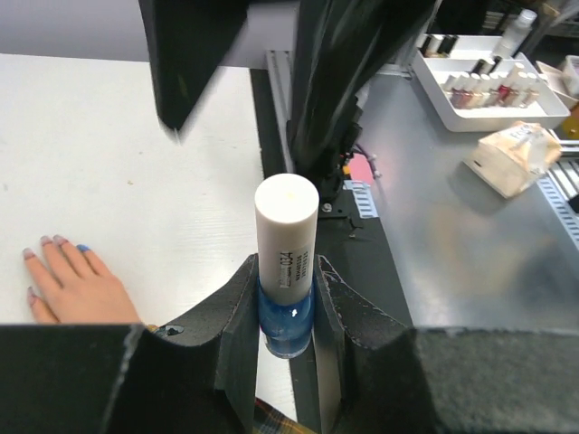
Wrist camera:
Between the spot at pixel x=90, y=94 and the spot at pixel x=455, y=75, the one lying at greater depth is the spot at pixel x=455, y=75.
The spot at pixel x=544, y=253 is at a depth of 56 cm.
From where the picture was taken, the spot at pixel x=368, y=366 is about 5 cm away.
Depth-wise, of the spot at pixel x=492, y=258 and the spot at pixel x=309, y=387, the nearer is the spot at pixel x=309, y=387.
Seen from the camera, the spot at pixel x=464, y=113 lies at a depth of 70 cm.
